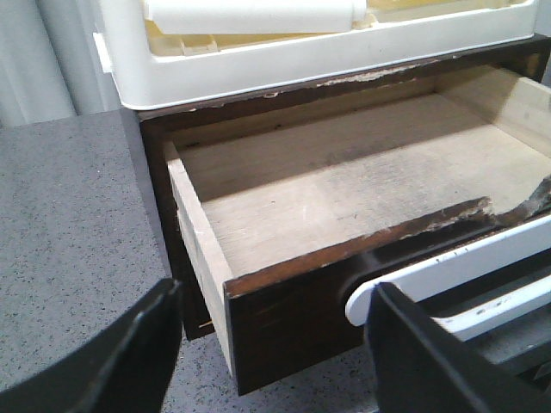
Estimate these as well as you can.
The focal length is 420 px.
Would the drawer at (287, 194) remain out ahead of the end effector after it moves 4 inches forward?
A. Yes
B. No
A

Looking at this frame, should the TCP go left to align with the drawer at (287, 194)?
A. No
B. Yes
A

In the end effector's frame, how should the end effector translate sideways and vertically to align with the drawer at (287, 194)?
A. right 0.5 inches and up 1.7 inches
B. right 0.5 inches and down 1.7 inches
B

